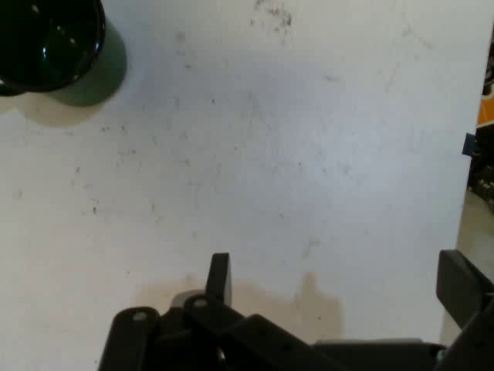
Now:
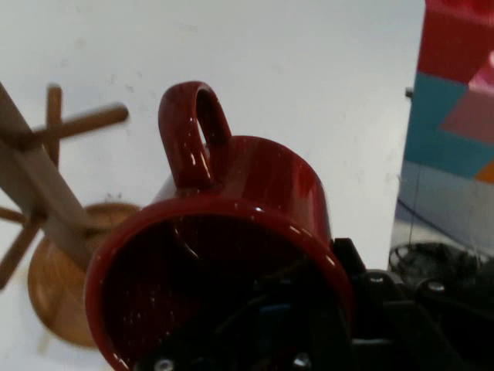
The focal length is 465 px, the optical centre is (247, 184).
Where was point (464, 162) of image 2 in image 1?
out of view
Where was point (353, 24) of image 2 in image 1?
out of view
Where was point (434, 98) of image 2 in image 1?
out of view
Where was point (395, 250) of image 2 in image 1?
out of view
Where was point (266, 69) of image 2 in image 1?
out of view
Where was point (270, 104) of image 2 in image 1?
out of view
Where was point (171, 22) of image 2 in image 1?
out of view
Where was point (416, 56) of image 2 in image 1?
out of view
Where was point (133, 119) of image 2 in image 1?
out of view
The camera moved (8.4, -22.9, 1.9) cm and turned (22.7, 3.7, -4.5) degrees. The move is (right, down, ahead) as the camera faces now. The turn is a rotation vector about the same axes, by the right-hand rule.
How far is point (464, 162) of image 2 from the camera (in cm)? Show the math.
In image 1: out of view, so can't triangulate
Estimated depth ≈ 110.7 cm
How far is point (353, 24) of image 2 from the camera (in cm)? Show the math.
In image 1: out of view, so can't triangulate
Estimated depth ≈ 63.9 cm
